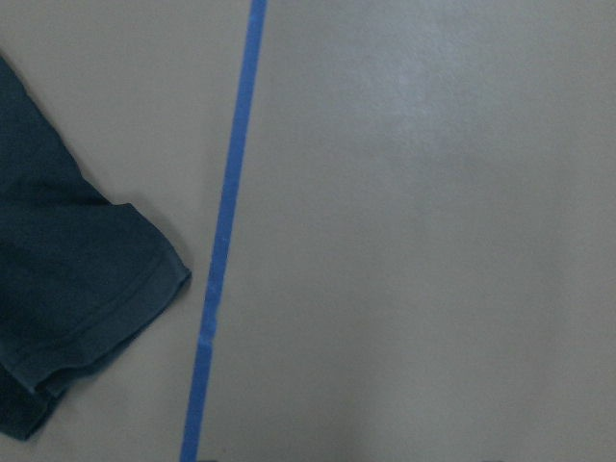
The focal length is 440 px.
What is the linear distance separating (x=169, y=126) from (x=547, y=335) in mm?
258

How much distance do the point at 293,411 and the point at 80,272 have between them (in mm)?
156

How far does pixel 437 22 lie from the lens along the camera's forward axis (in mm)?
274

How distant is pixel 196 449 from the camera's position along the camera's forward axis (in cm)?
26.2

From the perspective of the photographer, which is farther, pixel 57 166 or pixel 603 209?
pixel 57 166

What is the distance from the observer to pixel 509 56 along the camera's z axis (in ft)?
0.881

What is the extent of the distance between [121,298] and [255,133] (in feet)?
0.430

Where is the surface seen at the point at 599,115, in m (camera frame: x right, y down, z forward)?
(0.170, -0.067, 0.261)

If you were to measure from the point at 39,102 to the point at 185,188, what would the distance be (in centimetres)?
11.6

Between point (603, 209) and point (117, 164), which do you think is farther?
point (117, 164)

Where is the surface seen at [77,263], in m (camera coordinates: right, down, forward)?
(-0.145, 0.021, 0.278)

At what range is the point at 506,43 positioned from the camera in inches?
10.61

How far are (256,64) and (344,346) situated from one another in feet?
0.598

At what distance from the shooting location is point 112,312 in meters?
0.273

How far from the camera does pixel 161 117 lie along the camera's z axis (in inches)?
11.18

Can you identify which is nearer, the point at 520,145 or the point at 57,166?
the point at 520,145

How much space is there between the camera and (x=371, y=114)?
27.3cm

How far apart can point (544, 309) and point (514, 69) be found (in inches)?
5.62

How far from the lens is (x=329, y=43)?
279mm

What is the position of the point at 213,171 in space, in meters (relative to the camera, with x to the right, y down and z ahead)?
(-0.060, -0.036, 0.278)

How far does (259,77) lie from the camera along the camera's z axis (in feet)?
0.921
